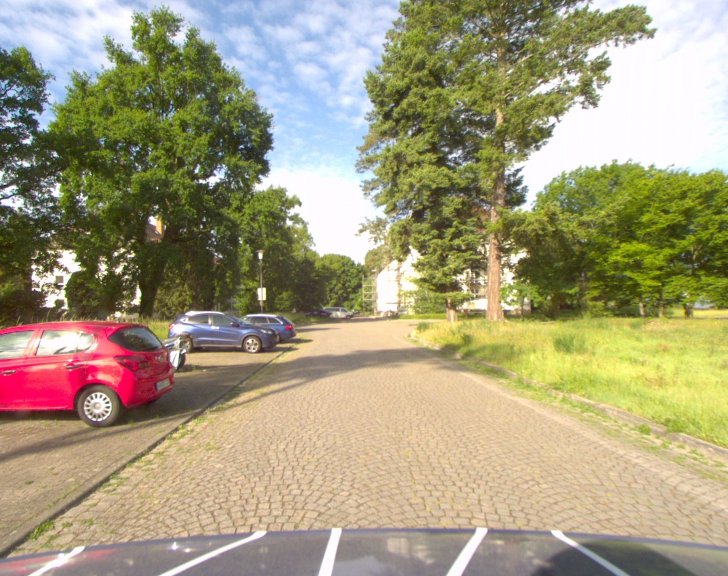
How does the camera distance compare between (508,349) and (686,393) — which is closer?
(686,393)

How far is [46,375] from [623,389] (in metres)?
8.76

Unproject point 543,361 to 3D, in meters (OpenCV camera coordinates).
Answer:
(4.40, 1.85, 10.89)

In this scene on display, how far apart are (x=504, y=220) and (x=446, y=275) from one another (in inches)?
199

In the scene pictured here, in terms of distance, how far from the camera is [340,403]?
24.1 feet

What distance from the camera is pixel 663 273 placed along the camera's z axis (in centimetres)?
3394

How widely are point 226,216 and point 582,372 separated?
30.3 m

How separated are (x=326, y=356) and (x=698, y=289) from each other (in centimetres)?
3394

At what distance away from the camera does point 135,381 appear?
589cm

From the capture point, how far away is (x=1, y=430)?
5.92 metres

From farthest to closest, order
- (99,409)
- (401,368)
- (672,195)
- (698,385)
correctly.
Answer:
(672,195) → (401,368) → (698,385) → (99,409)

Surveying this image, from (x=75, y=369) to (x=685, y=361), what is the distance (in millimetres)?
12993

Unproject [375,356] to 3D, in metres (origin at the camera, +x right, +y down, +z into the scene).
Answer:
(0.34, 2.41, 14.91)

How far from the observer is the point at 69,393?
5571 millimetres

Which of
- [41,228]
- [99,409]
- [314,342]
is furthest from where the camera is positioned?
[41,228]

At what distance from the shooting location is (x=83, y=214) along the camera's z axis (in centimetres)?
2524

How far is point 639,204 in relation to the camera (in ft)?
108

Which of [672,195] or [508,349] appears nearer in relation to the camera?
[508,349]

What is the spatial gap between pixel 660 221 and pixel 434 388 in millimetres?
29406

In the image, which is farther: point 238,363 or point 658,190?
point 658,190

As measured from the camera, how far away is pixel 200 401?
8086 mm

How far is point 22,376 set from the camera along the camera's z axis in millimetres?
5567

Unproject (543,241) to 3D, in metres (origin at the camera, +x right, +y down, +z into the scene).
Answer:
(10.10, -2.53, 25.38)
